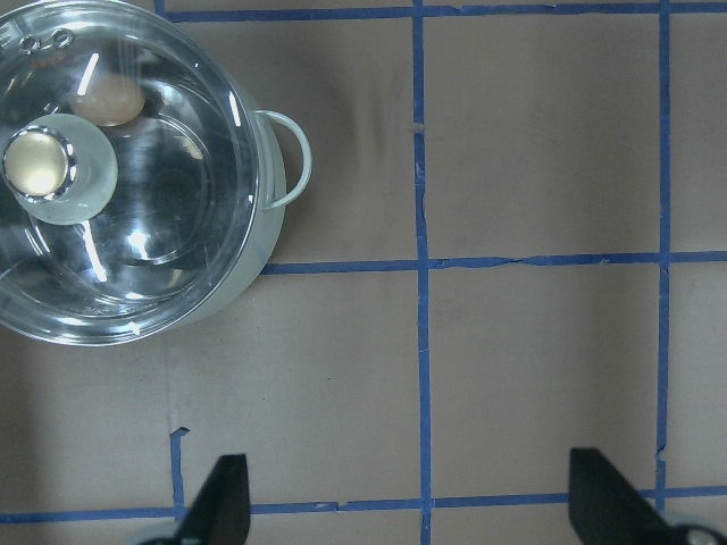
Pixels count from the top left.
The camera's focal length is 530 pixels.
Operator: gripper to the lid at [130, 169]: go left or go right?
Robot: Confirmed: left.
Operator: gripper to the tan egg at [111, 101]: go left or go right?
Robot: Confirmed: left.
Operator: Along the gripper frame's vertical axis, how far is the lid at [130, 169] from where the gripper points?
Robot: Go 0.119 metres up.
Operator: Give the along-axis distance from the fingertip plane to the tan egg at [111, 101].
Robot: Approx. 0.281 metres.
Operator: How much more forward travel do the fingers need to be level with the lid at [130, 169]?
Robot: 0.306 metres or so.
